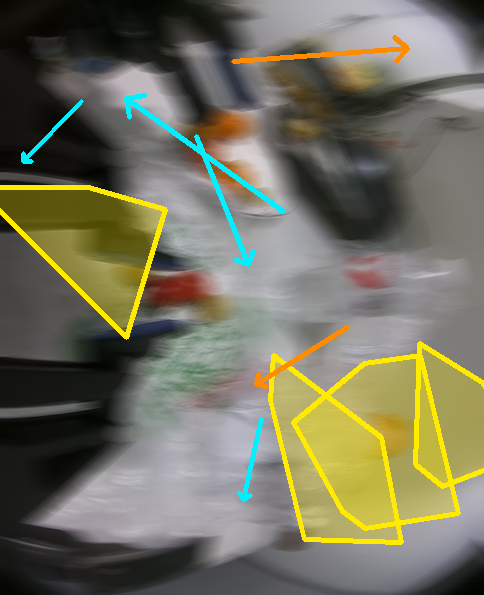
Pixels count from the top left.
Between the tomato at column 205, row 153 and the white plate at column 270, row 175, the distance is 131 millimeters.
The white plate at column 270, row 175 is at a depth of 308 millimeters.
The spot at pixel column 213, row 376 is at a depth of 209 millimeters.
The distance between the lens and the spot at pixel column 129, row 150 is 168 millimeters.
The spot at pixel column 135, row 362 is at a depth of 77 millimeters.
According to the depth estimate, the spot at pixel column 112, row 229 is 69 millimeters from the camera.
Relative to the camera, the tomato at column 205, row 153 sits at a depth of 210 millimeters.
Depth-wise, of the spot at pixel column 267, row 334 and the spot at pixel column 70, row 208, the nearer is the spot at pixel column 70, row 208.
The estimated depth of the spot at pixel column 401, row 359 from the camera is 254 millimeters.
